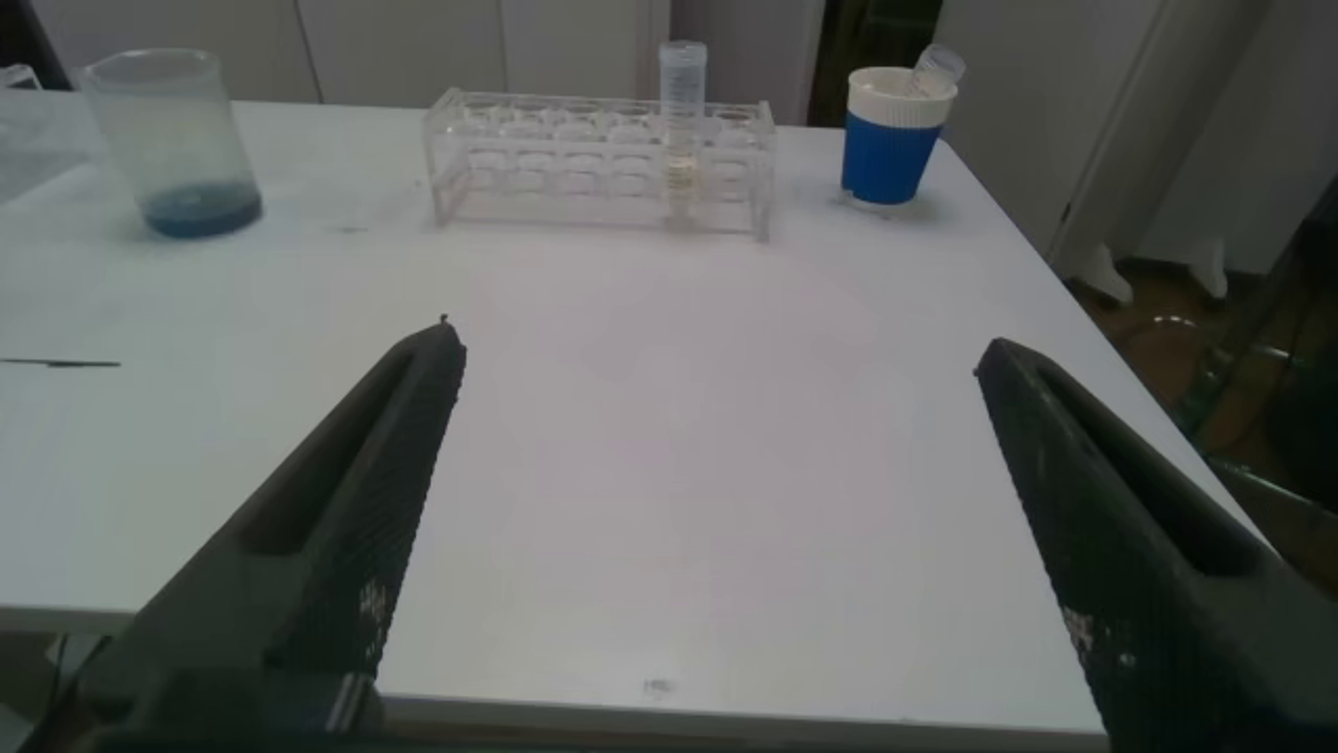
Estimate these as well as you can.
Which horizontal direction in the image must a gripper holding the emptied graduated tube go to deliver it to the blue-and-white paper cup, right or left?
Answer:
right
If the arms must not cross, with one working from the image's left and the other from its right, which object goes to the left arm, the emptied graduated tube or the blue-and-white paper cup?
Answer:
the emptied graduated tube
